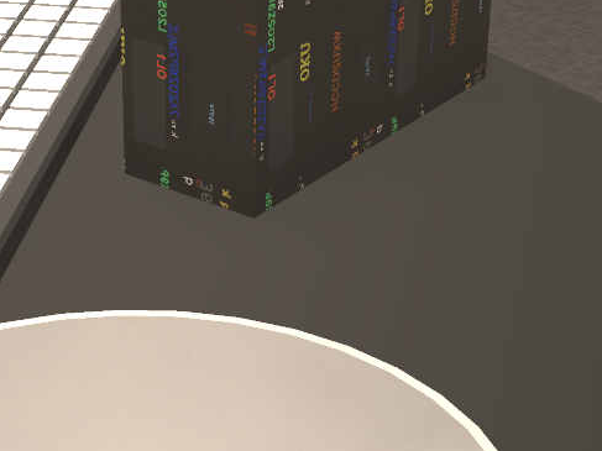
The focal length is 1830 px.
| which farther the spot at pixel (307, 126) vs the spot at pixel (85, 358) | the spot at pixel (307, 126) |
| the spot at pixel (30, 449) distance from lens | 19.1 inches |
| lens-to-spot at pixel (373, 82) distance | 28.3 inches |
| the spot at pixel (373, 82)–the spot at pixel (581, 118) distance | 3.9 inches |
